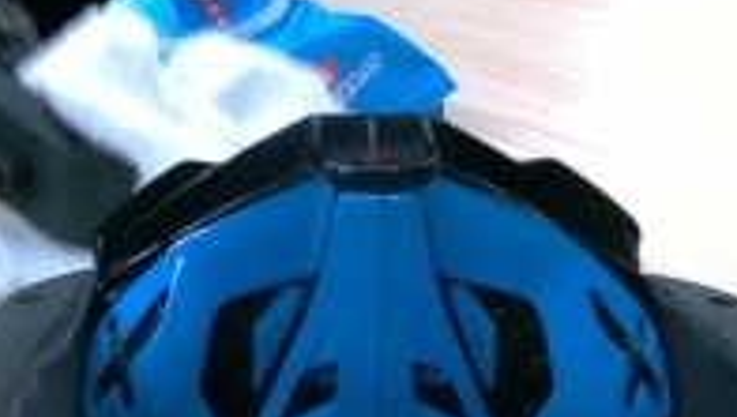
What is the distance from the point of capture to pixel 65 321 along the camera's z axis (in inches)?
3.00

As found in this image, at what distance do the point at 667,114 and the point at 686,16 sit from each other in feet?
0.315

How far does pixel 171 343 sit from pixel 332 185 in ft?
0.068

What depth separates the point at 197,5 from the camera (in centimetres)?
36.6

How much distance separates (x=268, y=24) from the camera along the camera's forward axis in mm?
365

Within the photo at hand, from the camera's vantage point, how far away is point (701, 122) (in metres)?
0.369

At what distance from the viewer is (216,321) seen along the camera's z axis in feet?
0.242

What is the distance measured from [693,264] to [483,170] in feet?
0.801

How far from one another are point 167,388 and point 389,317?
0.070 ft

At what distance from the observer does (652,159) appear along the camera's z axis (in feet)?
1.155

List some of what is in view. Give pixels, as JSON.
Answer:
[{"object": "wipe", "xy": [189, 92]}]

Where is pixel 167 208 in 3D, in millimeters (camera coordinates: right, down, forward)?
(-20, 0, 81)

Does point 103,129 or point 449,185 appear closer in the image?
point 449,185

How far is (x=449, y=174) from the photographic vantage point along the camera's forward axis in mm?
77

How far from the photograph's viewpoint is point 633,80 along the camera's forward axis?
40.6cm

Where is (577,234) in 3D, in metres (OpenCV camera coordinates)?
(0.020, 0.003, 0.080)

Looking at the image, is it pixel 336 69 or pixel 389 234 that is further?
pixel 336 69

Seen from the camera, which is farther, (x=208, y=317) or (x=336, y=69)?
(x=336, y=69)
